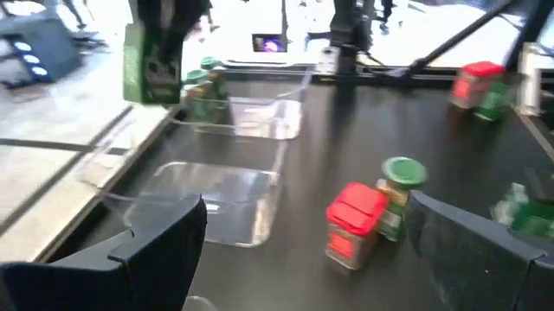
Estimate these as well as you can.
If only the right half of the picture were blacked out, would the green-lidded jar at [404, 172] be mostly blacked out too?
A) no
B) yes
B
In a left-to-right scan of the image, is the green-lidded jar met before or after the midpoint?
A) after
B) before
A
